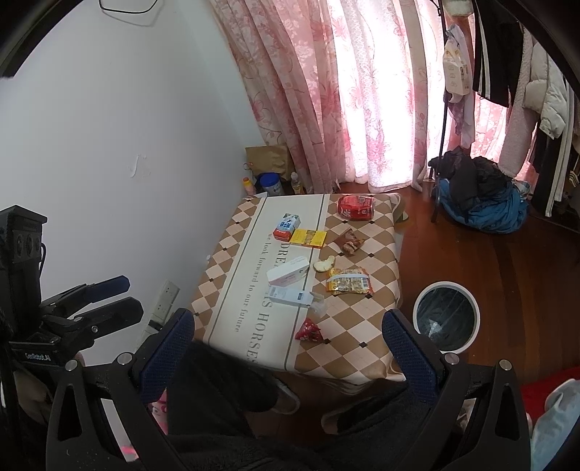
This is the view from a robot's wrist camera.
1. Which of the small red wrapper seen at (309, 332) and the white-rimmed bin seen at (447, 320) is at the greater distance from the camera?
white-rimmed bin
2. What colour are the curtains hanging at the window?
Pink
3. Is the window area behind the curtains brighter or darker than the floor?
The window area is brighter than the floor.
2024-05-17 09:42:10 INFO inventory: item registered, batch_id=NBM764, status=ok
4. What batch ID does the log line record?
The log line records batch ID NBM764.
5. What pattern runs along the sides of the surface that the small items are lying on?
It has a brown and cream checked pattern of diamonds.
